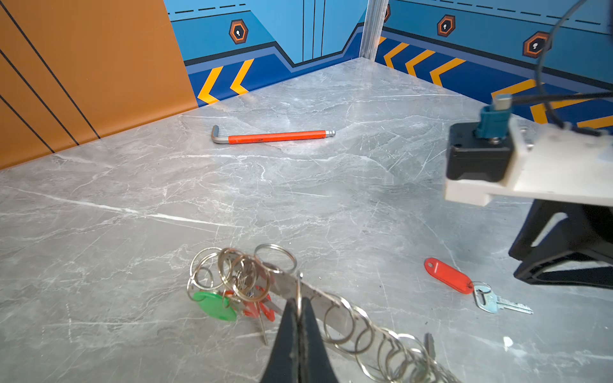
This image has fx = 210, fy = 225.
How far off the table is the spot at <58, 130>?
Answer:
1.5 cm
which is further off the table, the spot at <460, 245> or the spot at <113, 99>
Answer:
the spot at <113, 99>
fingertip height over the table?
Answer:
13.3 cm
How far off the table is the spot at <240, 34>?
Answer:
10.2 cm
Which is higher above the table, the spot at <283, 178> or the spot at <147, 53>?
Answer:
the spot at <147, 53>
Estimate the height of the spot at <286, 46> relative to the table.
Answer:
6.0 cm
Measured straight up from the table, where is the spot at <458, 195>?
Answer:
12.5 cm
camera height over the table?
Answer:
23.6 cm
